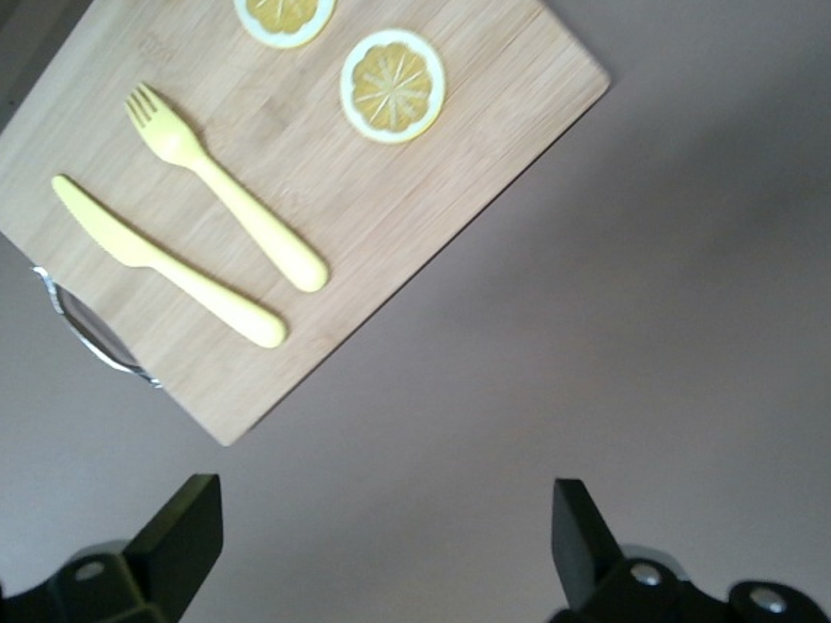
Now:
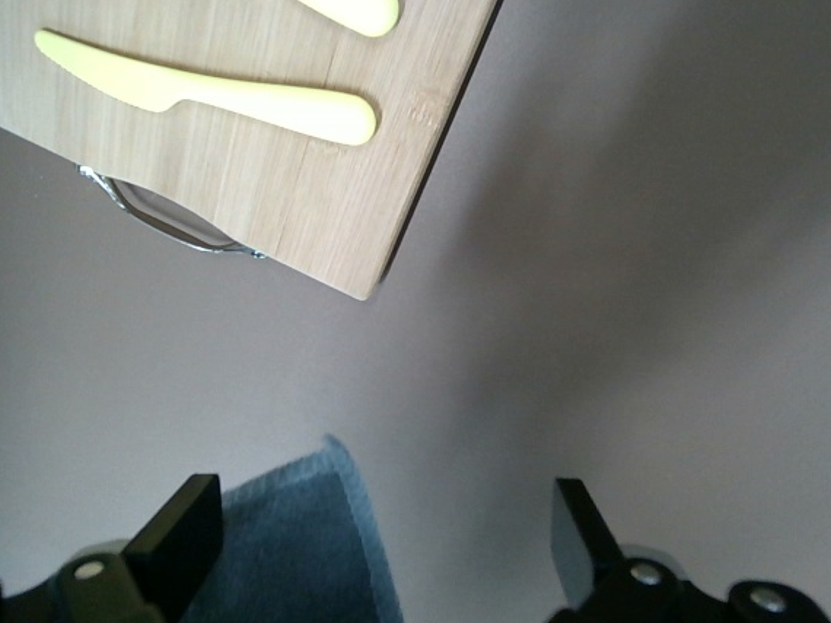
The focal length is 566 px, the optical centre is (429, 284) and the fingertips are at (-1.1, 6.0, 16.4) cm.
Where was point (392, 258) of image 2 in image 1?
[257, 424]
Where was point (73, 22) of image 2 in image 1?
[90, 181]
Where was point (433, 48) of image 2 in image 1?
[339, 311]
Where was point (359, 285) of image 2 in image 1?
[227, 435]
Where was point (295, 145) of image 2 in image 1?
[219, 327]
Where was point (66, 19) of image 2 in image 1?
[85, 177]
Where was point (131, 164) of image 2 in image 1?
[84, 285]
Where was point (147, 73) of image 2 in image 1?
[130, 238]
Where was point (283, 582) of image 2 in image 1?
out of view
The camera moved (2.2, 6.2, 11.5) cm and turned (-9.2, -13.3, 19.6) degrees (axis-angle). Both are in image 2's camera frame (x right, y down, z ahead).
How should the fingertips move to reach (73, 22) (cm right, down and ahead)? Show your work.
In image 1: (90, 181)
Lens distortion: small
Without the rotation = (90, 181) rotated by (9.2, 13.3, -19.6) degrees = (214, 192)
Parallax in y = 192 - 22 = 170 px
Pixels from centre = 192 - 284 = -92 px
Depth = (focal length * move down - pixels from centre * move ahead) / parallax = (566 * 6.2 - (-92) * 11.5) / 170 = (3509.2 - (-1058)) / 170 = 4567.2 / 170 = 26.9 cm
Right of the camera ~ -17.1 cm
Down from the camera ~ -12.6 cm
From the fingertips = (right, down, depth) - fingertips = (-17.1, -12.6, 26.9) - (-1.1, 6.0, 16.4) = (-16.0, -18.6, 10.5) cm
If I closed now, would that point be between the fingertips? no
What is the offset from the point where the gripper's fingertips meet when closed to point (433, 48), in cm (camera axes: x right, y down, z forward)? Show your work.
In image 1: (339, 311)
Lens distortion: small
Without the rotation = (339, 311) rotated by (9.2, 13.3, -19.6) degrees = (468, 228)
Parallax in y = 228 - 48 = 180 px
Pixels from centre = 228 - 284 = -56 px
Depth = (focal length * move down - pixels from centre * move ahead) / parallax = (566 * 6.2 - (-56) * 11.5) / 180 = (3509.2 - (-644)) / 180 = 4153.2 / 180 = 23.1 cm
Right of the camera = (x - centre x) * depth / focal length = (433 - 429) * 23.1 / 566 = 0.2 cm
Down from the camera = (y - centre y) * depth / focal length = (48 - 284) * 23.1 / 566 = -9.6 cm
From the fingertips = (right, down, depth) - fingertips = (0.2, -9.6, 23.1) - (-1.1, 6.0, 16.4) = (1.3, -15.6, 6.7) cm
If I closed now, would that point be between the fingertips? no
